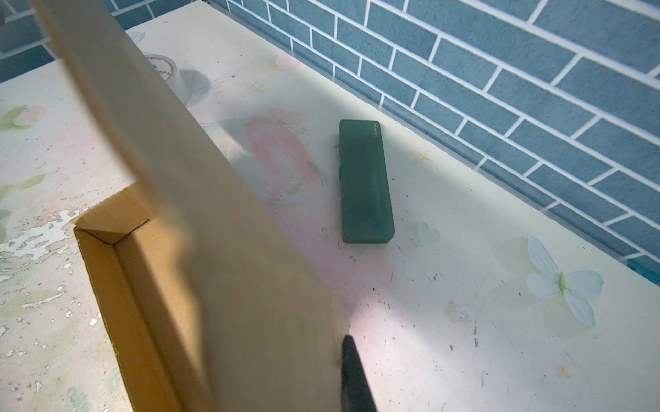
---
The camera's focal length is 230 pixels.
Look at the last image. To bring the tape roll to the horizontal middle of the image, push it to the right.
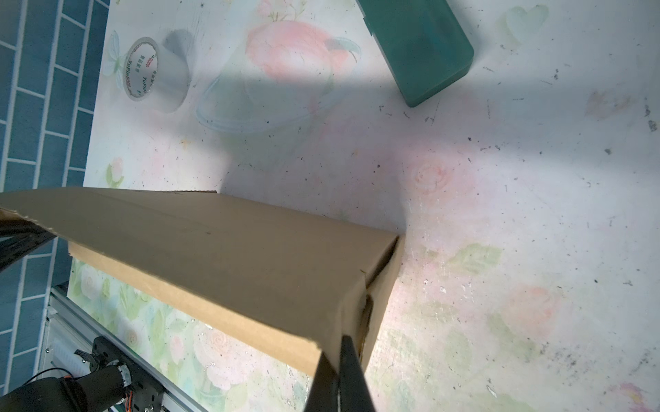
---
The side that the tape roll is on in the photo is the left.
